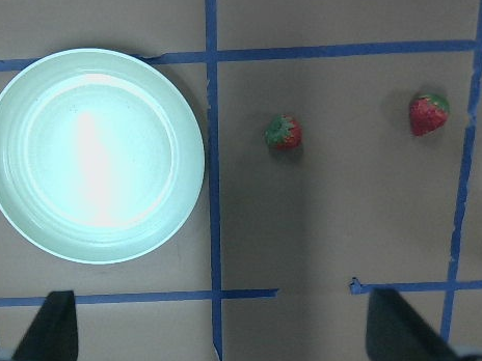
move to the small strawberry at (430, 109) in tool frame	right: 19 cm, then up: 5 cm, then forward: 28 cm
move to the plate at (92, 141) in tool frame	left: 10 cm, then up: 2 cm, then forward: 30 cm
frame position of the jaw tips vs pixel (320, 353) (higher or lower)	higher
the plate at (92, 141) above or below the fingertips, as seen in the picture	above
